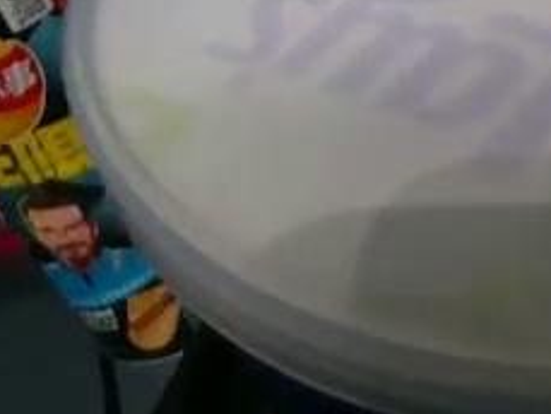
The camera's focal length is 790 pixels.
Q1. How far off is the spot at (128, 265) from whoever took this picture? (in cm) No need to be exact. Tell me briefly.
A1. 35 cm or so.

Q2. the spot at (49, 109) vs the spot at (99, 350), which is further away
Tell me briefly.
A2. That would be the spot at (99, 350).

Q3. What's the range from the camera to the spot at (13, 46)? (in cm) No need to be exact. Tell me briefly.
A3. 28 cm.

Q4. how far away is the spot at (22, 306) from the camera in this shot
(in cm) No need to be exact. Tell me briefly.
A4. 42 cm from the camera.

Q5. How far is the spot at (68, 234) from me, looking through this camera? (in cm) No need to be exact. Tell me briefly.
A5. Close to 34 cm.

Q6. Taking depth into account, what's the distance between the spot at (128, 265) and the spot at (49, 109)? (in cm) No need to be exact. Tell me briefly.
A6. approx 8 cm

